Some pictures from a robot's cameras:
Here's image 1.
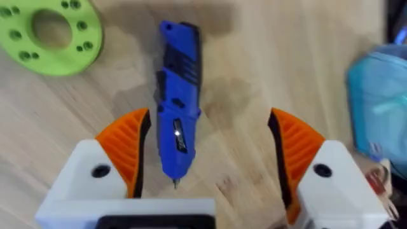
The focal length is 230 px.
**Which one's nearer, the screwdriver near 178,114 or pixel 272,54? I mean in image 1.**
The screwdriver near 178,114.

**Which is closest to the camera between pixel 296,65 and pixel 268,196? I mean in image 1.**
Pixel 296,65.

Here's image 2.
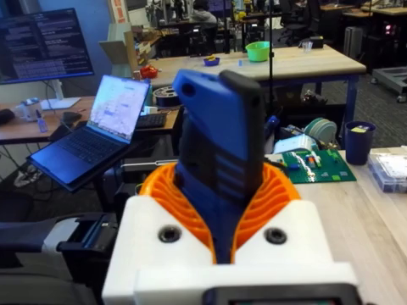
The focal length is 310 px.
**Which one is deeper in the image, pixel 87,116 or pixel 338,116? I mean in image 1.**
Pixel 338,116.

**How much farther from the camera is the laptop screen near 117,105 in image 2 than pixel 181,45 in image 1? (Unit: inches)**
35.0 inches.

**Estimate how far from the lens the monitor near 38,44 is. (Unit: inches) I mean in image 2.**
~68.6 inches.

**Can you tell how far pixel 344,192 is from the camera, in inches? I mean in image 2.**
~28.6 inches.

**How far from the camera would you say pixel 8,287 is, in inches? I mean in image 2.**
~17.0 inches.

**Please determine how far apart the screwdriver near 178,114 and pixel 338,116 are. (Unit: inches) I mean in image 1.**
~12.0 inches.

